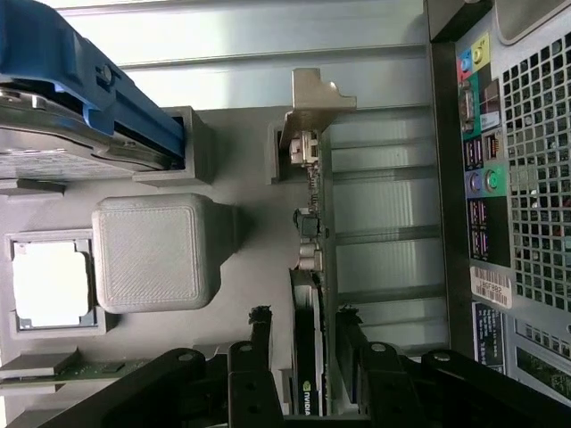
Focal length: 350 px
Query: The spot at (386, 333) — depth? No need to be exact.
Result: 229 mm
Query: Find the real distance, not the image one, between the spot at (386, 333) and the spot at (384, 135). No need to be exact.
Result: 129 mm
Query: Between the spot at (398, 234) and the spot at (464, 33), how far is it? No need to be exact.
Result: 124 mm
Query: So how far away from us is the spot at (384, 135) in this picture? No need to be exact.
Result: 227 mm
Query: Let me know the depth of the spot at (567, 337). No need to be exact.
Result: 143 mm
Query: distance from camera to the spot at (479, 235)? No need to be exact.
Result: 199 mm
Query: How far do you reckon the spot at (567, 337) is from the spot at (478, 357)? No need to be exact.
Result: 80 mm
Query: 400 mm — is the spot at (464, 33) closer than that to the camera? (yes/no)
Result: yes
